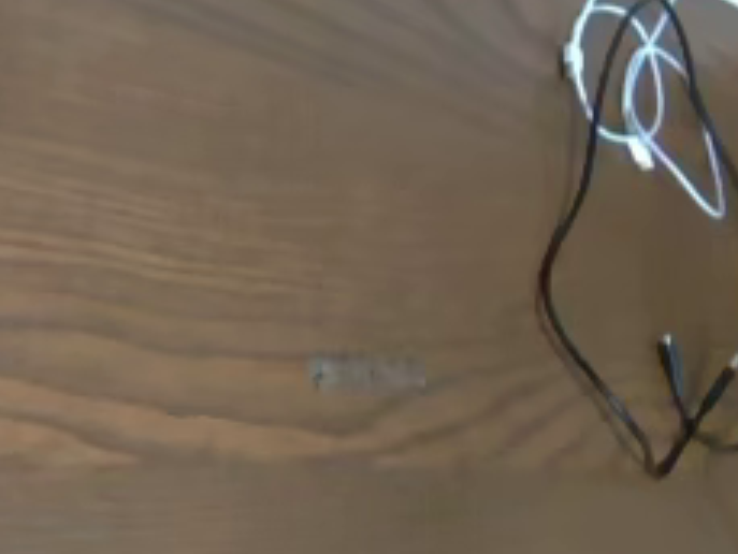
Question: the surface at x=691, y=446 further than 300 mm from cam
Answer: Yes

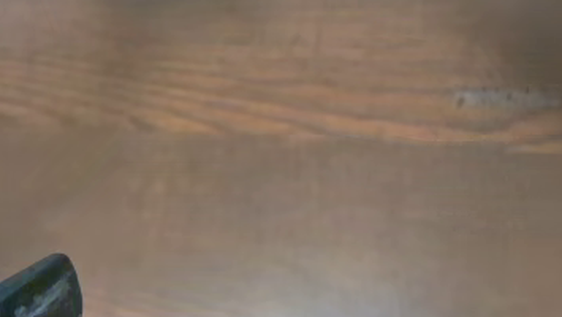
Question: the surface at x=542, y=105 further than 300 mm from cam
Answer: Yes

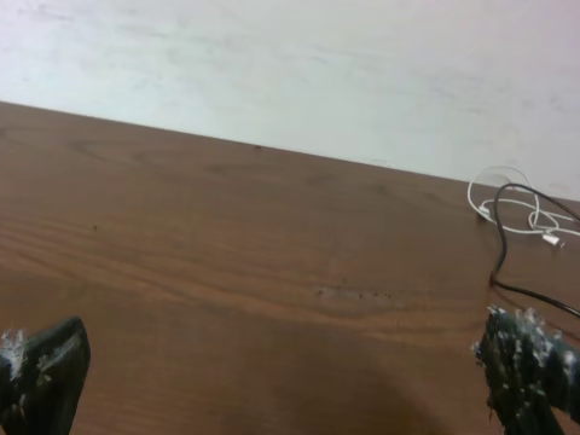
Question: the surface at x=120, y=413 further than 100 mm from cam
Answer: Yes

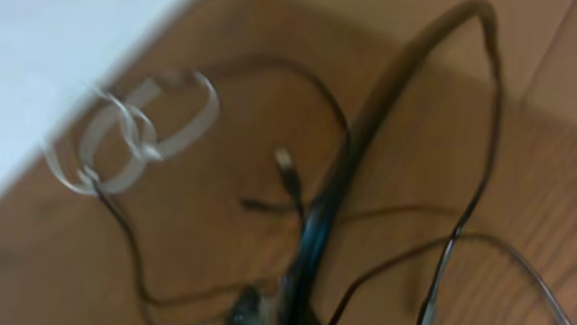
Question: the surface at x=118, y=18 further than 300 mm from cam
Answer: Yes

